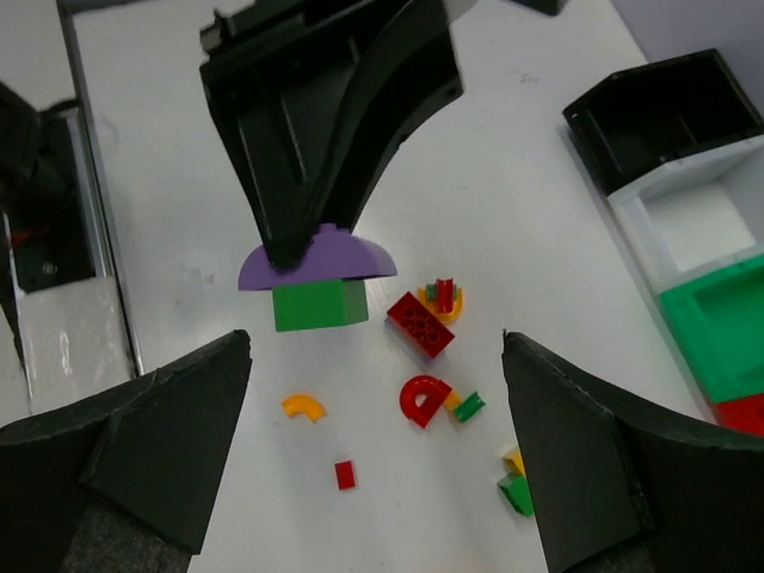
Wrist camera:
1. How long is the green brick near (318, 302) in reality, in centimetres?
Along its longest axis, the green brick near (318, 302) measures 4.0 centimetres.
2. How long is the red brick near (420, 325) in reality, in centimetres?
Along its longest axis, the red brick near (420, 325) measures 6.4 centimetres.
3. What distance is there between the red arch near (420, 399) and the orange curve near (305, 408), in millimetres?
The real-world distance between the red arch near (420, 399) and the orange curve near (305, 408) is approximately 114 millimetres.
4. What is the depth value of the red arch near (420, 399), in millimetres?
The red arch near (420, 399) lies at roughly 467 millimetres from the camera.
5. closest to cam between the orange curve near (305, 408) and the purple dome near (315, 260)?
In the comparison between the orange curve near (305, 408) and the purple dome near (315, 260), the closer to the camera is the purple dome.
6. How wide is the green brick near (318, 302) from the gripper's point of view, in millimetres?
The green brick near (318, 302) has a width of 19 millimetres.
